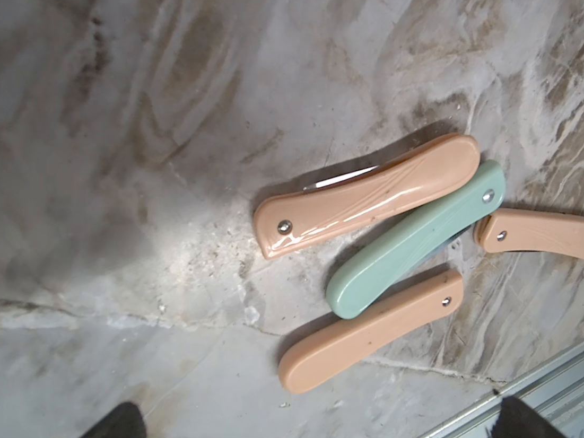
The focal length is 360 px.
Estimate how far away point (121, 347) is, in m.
0.137
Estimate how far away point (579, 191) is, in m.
0.198
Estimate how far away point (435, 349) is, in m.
0.203
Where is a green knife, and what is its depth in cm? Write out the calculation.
Position in the image: (440, 219)
Edges: (330, 305), (502, 172)
Apparent size = √((502 − 330)² + (305 − 172)²) = 217 px
Real size ≈ 9.6 cm
Depth = focal length × real size / apparent size = 360 × 9.6 / 217 = 15.9 cm
